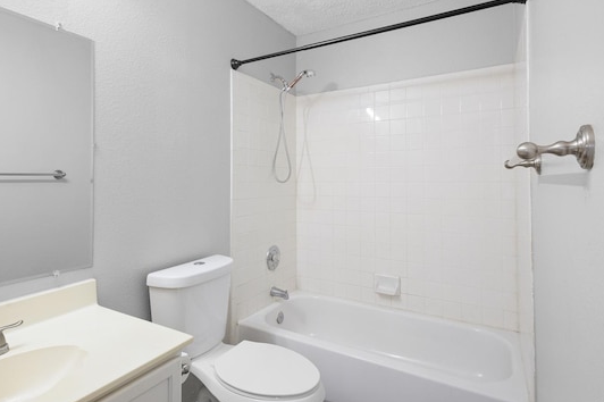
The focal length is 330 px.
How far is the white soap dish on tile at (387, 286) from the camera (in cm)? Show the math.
Edge pixels: (373, 285), (400, 285)
Physical span ≈ 18.2 cm
Apparent span = 400 - 373 = 27 px
Distance = focal length * physical span / apparent span = 330 * 18.2 / 27 = 222.4 cm
